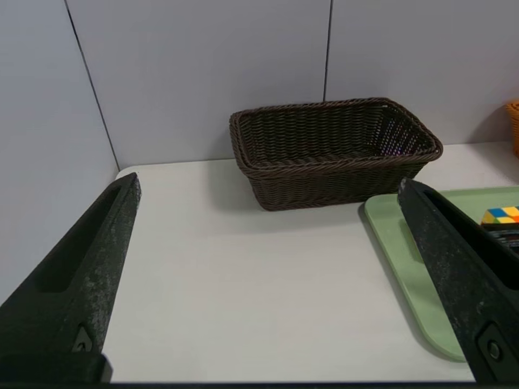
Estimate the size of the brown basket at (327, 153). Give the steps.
Physical size ≈ 29.4 cm
Edges: (236, 161), (440, 143)
Size in the image = sqrt((440 - 236)^2 + (161 - 143)^2) = 205 px
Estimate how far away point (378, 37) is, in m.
0.558
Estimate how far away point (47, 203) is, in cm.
43.7
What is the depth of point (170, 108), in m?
0.626
